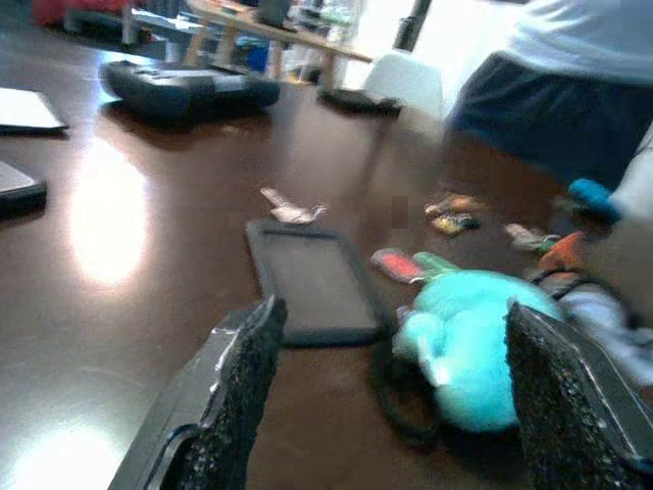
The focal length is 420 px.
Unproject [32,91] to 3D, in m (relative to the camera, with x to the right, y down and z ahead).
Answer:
(-0.248, -0.123, 0.337)

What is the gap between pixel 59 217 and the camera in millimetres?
214

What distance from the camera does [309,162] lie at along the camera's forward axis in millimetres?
401

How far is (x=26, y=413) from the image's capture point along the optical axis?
12.8cm

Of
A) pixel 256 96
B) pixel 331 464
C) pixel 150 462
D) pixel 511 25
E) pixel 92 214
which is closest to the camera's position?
pixel 150 462

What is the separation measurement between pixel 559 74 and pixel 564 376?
2.784ft

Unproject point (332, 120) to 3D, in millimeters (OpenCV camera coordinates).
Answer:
(-3, -165, 568)

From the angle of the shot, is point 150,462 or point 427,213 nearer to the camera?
point 150,462

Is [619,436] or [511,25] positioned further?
[511,25]

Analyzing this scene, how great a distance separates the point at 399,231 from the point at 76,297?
0.734 feet

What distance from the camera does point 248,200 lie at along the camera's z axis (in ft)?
0.96

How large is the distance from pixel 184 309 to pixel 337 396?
0.255 feet

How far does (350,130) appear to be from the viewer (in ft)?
1.83

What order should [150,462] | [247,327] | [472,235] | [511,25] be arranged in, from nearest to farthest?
[150,462], [247,327], [472,235], [511,25]

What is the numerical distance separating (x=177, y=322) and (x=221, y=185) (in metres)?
0.15

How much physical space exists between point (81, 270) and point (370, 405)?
5.61 inches

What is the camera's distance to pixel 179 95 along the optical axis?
0.36 m

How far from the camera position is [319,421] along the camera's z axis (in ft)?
0.52

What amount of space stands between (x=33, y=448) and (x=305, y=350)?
10.2cm

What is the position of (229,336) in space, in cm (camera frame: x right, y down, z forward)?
(-2.3, 2.1, 9.0)

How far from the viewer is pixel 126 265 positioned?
198 mm

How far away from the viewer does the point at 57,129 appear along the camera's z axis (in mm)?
296

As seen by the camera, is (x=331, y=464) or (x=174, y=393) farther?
(x=331, y=464)
